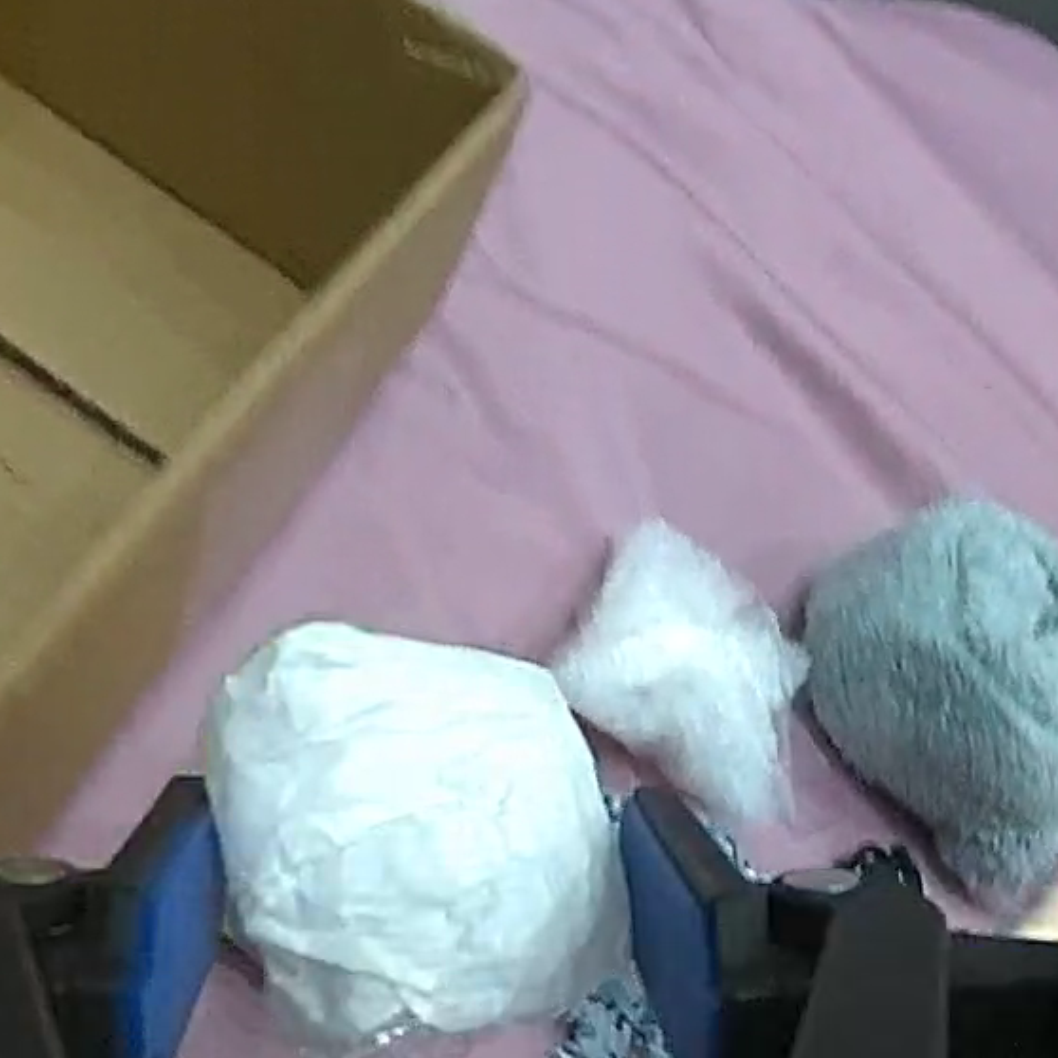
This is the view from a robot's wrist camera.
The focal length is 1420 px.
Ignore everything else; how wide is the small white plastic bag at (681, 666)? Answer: 60 mm.
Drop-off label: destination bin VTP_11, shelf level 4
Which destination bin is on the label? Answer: Bin VTP_11
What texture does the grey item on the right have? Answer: It has a soft, furry texture.
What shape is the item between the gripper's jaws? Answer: Roughly round and lumpy
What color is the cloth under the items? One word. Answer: Pink
